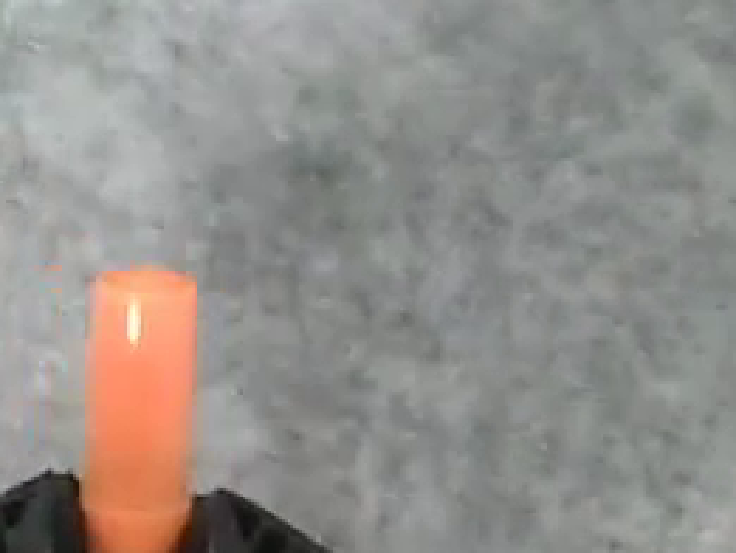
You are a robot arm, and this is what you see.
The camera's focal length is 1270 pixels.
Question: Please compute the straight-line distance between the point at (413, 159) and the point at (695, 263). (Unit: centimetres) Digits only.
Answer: 4.2

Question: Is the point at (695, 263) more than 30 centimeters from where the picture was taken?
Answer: no

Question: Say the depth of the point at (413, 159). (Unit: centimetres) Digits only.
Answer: 16.7

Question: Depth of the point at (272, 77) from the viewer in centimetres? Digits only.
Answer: 16.2

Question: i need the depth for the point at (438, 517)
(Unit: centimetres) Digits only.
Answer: 17.5

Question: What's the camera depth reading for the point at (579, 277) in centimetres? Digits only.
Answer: 17.5

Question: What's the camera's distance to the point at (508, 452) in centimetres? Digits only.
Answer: 17.6

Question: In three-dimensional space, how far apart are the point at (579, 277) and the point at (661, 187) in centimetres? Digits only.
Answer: 1.6

